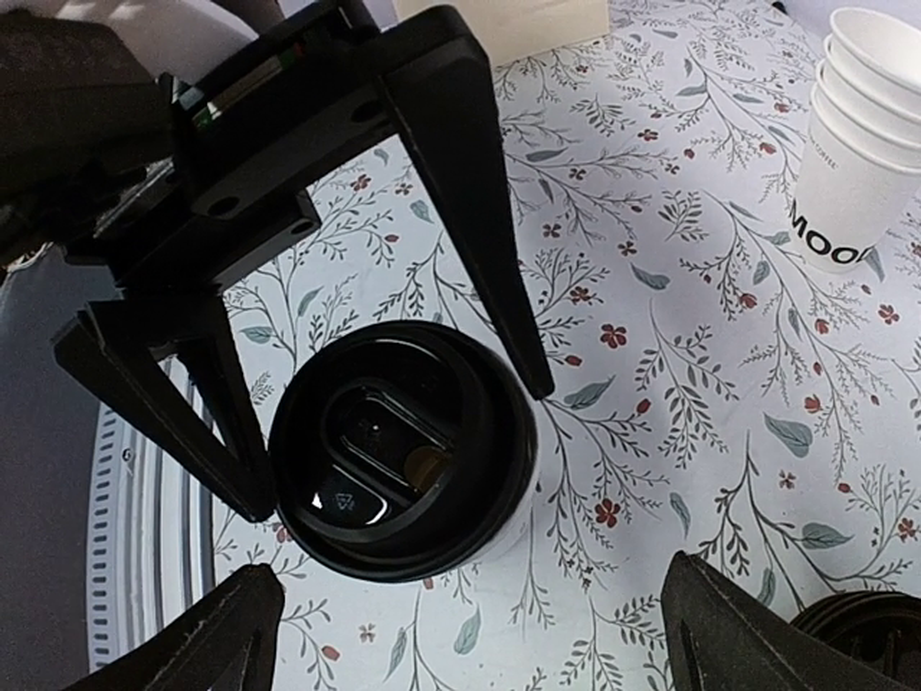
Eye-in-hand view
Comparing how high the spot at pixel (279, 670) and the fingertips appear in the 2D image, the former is lower.
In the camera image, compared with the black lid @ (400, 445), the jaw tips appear lower.
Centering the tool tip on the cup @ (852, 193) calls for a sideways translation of 21.8 cm to the right.
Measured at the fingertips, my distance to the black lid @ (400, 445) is 5.9 cm.
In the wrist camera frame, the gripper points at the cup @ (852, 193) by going up.
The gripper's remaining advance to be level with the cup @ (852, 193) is 15.9 cm.
